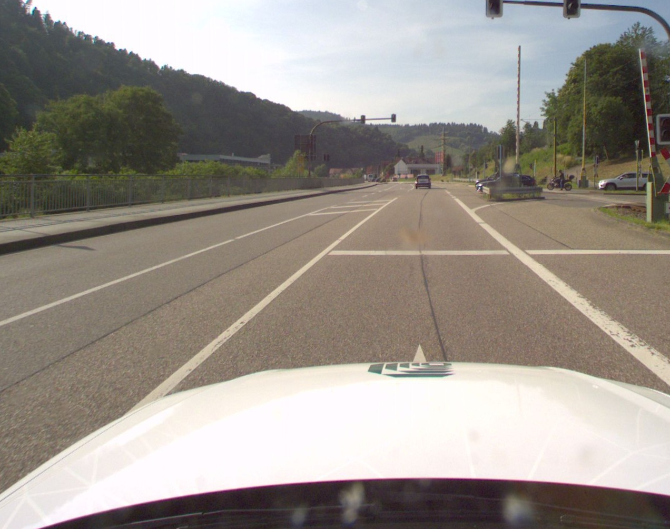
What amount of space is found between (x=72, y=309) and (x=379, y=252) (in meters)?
5.14

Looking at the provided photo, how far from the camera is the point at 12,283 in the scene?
8036mm

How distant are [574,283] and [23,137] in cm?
7495

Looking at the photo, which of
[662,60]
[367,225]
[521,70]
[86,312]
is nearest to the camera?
[86,312]

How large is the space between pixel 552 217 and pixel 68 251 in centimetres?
1345

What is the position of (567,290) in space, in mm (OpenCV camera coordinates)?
(2935, 331, 6260)

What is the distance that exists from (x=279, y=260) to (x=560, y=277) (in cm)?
472

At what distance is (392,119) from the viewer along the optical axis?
47024 millimetres

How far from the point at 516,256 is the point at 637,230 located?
547 cm

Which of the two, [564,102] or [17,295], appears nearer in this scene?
[17,295]

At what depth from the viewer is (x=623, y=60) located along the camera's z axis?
205 ft

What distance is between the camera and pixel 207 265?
9125 millimetres

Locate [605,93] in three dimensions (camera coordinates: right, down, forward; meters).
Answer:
(36.00, -21.95, 61.09)

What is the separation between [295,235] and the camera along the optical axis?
507 inches

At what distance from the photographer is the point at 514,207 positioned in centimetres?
2091

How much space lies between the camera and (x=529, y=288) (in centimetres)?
650

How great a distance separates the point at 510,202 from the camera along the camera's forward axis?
2428 cm

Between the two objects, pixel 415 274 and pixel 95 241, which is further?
pixel 95 241

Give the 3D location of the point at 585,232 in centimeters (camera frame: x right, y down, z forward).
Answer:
(617, -72, 1191)

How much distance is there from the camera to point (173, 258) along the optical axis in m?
9.78

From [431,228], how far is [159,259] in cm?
710

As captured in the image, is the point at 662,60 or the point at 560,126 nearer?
the point at 662,60

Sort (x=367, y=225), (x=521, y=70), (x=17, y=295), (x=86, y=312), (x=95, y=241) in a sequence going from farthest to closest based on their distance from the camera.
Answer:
1. (x=521, y=70)
2. (x=367, y=225)
3. (x=95, y=241)
4. (x=17, y=295)
5. (x=86, y=312)
